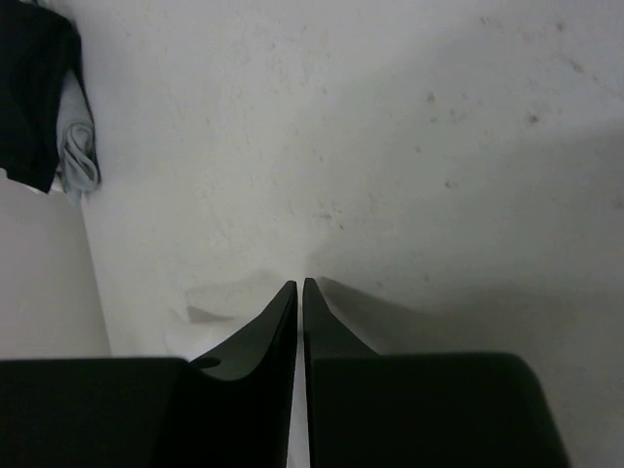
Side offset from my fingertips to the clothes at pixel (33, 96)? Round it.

Left by 30 cm.

